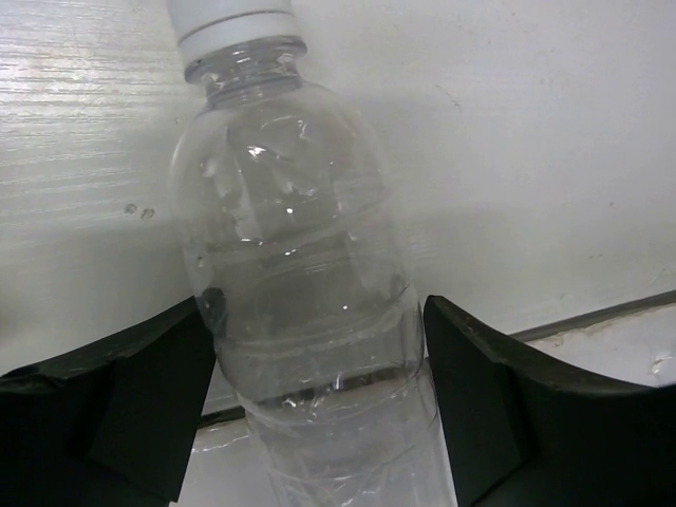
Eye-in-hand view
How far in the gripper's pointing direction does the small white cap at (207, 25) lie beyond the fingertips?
2.0 inches
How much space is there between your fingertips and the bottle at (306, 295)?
0.3 inches
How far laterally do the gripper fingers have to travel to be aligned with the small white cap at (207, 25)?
1.3 inches to the left
